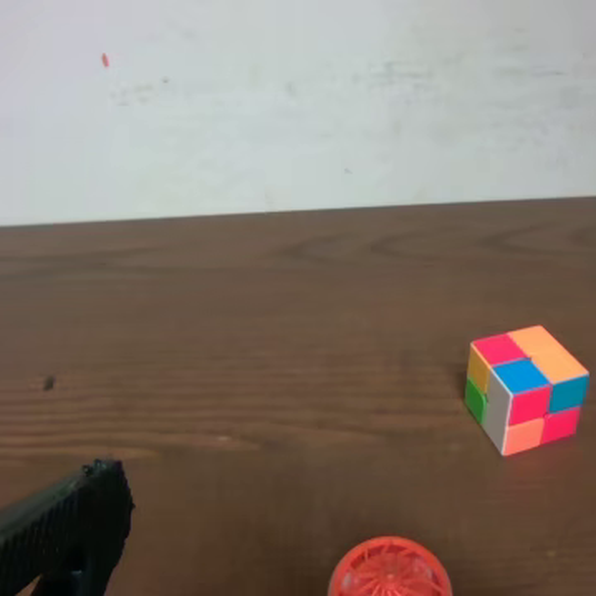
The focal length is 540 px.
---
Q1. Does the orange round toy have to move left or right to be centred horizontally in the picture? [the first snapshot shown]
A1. Left

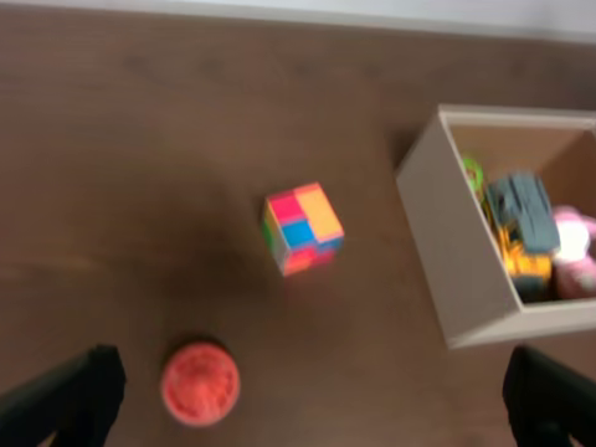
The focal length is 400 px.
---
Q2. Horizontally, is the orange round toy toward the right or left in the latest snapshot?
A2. Left

